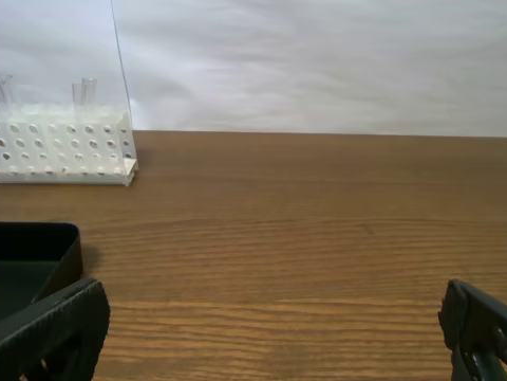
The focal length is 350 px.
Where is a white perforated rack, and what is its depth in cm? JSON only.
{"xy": [43, 143], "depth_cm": 42.7}
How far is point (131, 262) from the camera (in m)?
0.344
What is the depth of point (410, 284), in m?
0.336
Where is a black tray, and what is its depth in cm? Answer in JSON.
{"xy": [7, 262], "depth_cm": 33.1}
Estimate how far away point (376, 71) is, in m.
0.579
